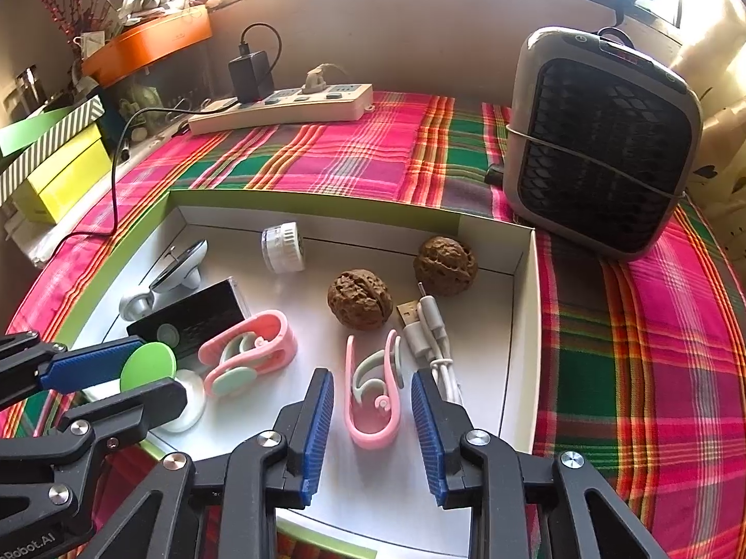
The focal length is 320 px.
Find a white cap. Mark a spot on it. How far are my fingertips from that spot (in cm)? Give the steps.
Where the fingertips would meet: pixel (371, 385), depth: about 12.9 cm
White cap: pixel (282, 247), depth: about 15.4 cm
Ahead = object depth - fingertip depth = 15.4 - 12.9 = 2.5 cm
Right of the fingertips: about -4.5 cm
Down from the fingertips: about -6.2 cm
Total distance = sqrt(ahead^2 + right^2 + down^2) = sqrt(2.5^2 + (-4.5)^2 + (-6.2)^2) = 8.1 cm
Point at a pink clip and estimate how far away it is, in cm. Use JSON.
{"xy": [373, 407], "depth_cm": 12.0}
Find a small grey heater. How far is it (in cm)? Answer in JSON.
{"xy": [598, 143], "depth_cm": 11.9}
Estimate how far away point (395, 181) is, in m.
0.225
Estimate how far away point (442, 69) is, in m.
0.363
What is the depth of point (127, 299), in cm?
14.3
